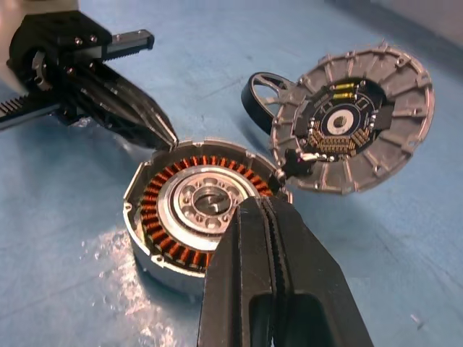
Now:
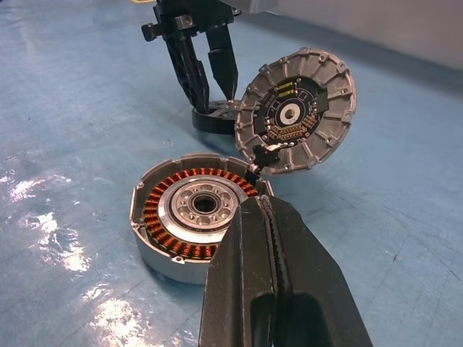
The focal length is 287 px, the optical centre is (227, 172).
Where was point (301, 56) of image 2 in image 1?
[374, 54]
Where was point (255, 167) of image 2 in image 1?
[282, 174]
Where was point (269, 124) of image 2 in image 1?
[312, 128]
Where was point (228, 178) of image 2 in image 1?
[248, 178]
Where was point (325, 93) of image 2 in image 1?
[390, 107]
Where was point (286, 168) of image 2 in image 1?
[315, 186]
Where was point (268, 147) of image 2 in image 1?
[302, 154]
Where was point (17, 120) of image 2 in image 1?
hidden
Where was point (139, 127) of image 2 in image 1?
[177, 95]
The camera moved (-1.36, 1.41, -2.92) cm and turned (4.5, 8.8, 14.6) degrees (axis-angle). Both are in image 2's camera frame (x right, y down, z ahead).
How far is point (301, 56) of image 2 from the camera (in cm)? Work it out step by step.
Match in image 1: (374, 54)
Lens distortion: small
Without the rotation = (374, 54) rotated by (-4.5, -8.8, -14.6) degrees = (291, 60)
Shift in x = 291 − 301 = -10 px
Pixels from centre = 291 − 227 = 64 px
Depth = (focal length × move right − pixels from centre × move ahead) ÷ shift = (287 × (-1.36) − 64 × (-2.92)) ÷ (-10) = (-390.32 − (-186.88)) ÷ (-10) = -203.44 ÷ (-10) = 20.3 cm
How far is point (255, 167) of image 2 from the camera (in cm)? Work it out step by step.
Match in image 1: (282, 174)
Lens distortion: small
Without the rotation = (282, 174) rotated by (-4.5, -8.8, -14.6) degrees = (239, 188)
Shift in y = 188 − 167 = 21 px
Pixels from centre = 188 − 172 = 16 px
Depth = (focal length × move down − pixels from centre × move ahead) ÷ shift = (287 × 1.41 − 16 × (-2.92)) ÷ 21 = (404.67 − (-46.72)) ÷ 21 = 451.39 ÷ 21 = 21.5 cm
